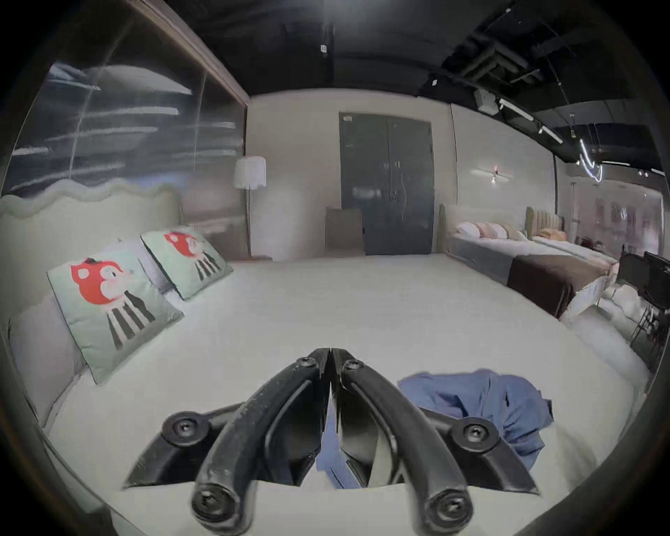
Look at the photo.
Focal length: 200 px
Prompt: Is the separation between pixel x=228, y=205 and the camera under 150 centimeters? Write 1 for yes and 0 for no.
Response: 0

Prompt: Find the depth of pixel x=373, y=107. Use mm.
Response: Looks like 2283 millimeters.

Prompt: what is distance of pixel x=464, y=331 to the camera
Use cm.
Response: The depth is 47.8 centimeters.

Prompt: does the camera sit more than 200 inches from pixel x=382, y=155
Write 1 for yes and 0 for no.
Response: 0

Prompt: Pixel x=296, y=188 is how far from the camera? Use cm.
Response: 257.1 centimeters or so.

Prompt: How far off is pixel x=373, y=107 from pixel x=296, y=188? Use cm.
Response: roughly 171.5 centimeters

